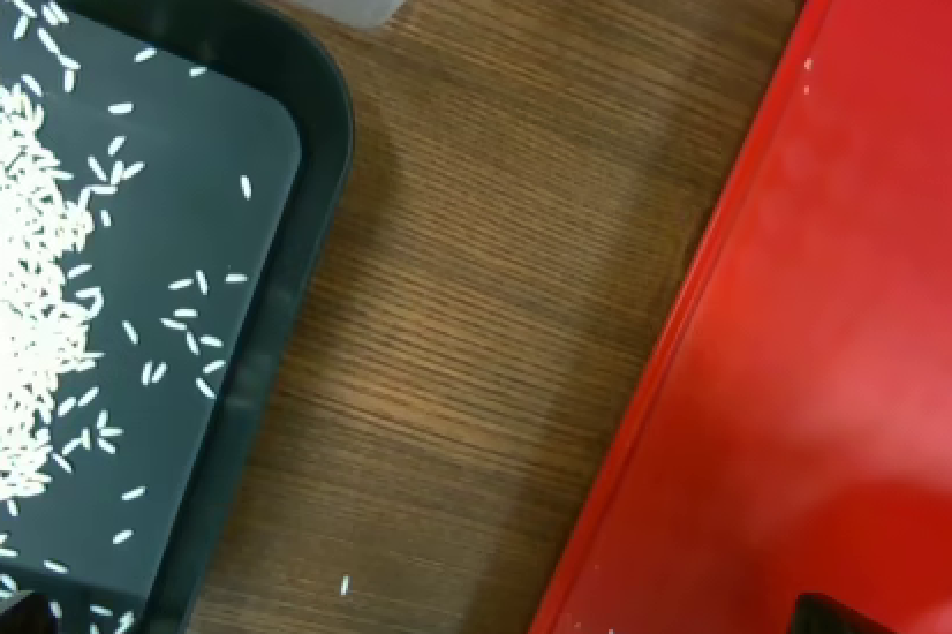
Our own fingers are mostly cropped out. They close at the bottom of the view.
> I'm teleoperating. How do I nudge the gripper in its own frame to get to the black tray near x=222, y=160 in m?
Left 0.054 m, up 0.035 m, forward 0.130 m
